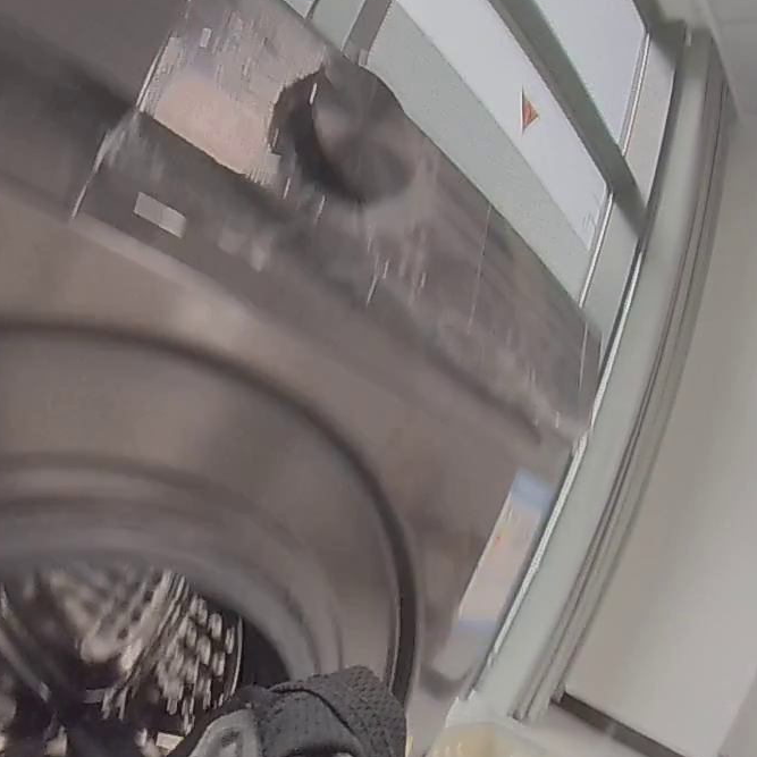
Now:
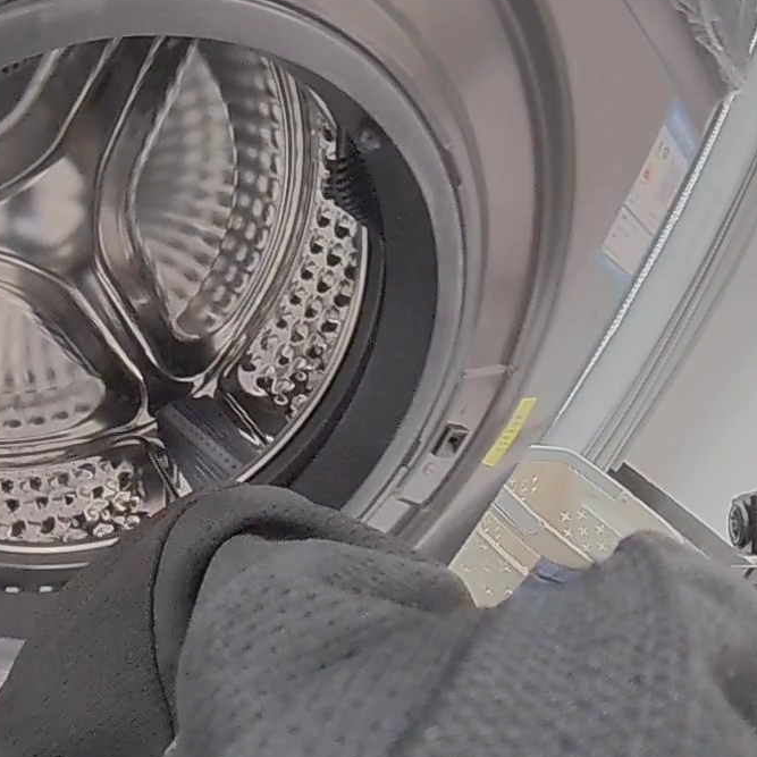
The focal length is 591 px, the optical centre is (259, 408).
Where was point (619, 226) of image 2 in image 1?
[473, 588]
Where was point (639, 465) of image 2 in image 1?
[580, 691]
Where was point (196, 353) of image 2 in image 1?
[103, 672]
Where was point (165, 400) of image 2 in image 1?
[72, 719]
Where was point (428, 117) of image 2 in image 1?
[264, 574]
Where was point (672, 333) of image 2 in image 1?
[593, 563]
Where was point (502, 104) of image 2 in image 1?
[338, 538]
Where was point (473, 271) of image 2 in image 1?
[328, 667]
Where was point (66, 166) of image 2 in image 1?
out of view
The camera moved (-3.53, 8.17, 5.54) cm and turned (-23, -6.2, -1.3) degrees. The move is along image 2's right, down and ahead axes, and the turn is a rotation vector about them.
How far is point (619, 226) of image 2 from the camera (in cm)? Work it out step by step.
In image 1: (473, 588)
Lens distortion: too large to triangulate
Depth ~ 31.1 cm
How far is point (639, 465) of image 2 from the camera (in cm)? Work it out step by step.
In image 1: (580, 691)
Lens distortion: too large to triangulate
Depth ~ 209.6 cm
